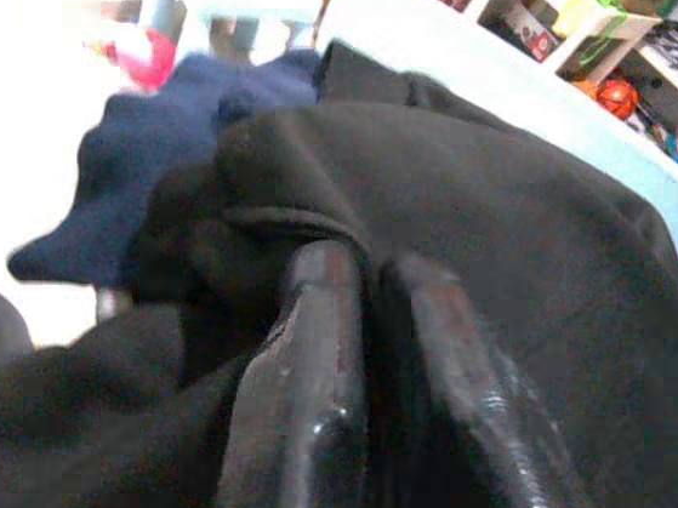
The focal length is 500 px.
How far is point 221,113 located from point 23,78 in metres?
1.00

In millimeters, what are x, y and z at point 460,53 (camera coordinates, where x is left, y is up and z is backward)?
(-92, 152, -370)

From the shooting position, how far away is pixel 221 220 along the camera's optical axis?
4.70 inches

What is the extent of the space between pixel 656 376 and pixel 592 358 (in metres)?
0.01

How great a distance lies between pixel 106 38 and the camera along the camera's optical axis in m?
1.10

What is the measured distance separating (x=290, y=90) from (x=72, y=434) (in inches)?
7.79

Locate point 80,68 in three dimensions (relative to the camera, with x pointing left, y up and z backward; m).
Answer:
(0.564, 0.406, -1.060)

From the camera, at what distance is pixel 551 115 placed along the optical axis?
1.211ft

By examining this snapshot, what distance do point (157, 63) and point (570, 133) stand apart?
944 millimetres

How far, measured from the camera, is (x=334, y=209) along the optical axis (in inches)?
4.14

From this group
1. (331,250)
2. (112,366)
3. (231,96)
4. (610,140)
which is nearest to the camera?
(331,250)

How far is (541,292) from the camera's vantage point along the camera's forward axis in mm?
124

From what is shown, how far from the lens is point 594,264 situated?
0.439 ft

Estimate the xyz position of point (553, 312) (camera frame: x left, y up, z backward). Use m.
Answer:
(-0.053, -0.014, -0.122)

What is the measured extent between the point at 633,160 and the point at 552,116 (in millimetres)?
70

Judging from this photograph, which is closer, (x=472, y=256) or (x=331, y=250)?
(x=331, y=250)

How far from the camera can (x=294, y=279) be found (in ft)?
0.26

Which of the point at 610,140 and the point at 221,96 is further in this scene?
the point at 610,140

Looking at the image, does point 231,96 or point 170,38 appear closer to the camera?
point 231,96

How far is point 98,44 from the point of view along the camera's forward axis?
1.09 m

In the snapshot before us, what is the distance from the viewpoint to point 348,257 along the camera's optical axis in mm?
88

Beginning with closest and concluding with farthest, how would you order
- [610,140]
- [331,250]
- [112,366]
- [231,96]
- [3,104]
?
[331,250], [112,366], [231,96], [610,140], [3,104]

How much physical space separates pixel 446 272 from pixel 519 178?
78mm
